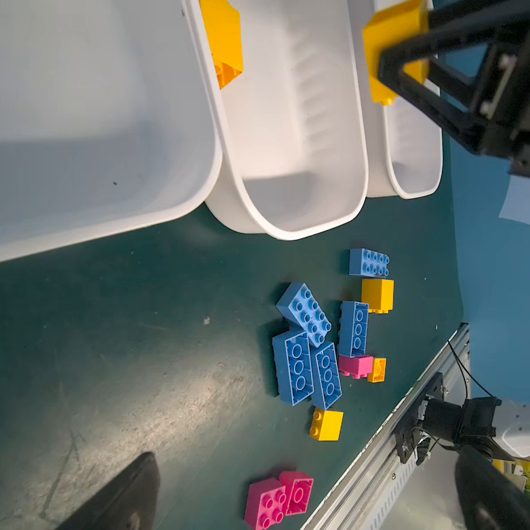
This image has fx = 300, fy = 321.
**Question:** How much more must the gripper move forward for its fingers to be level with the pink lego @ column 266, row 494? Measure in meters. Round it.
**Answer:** 0.11 meters

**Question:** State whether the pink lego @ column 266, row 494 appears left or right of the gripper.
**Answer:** left

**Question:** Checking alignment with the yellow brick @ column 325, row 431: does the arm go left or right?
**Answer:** right

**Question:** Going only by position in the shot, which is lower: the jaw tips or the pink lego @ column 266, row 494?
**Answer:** the pink lego @ column 266, row 494

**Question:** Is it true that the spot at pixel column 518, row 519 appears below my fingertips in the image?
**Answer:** yes

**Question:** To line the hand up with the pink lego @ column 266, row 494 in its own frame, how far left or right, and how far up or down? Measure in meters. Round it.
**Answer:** 0.03 meters left, then 0.19 meters down

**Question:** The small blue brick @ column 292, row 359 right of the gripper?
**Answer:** no

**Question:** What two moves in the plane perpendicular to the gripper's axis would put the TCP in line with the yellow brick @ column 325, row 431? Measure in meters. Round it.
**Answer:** 0.03 meters right, then 0.20 meters down

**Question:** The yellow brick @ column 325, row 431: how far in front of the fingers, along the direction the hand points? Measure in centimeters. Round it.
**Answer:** 18 centimeters

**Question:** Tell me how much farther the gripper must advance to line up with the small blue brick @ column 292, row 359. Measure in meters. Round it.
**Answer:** 0.17 meters

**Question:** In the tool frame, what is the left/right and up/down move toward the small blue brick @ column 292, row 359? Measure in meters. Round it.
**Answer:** 0.01 meters left, then 0.10 meters down

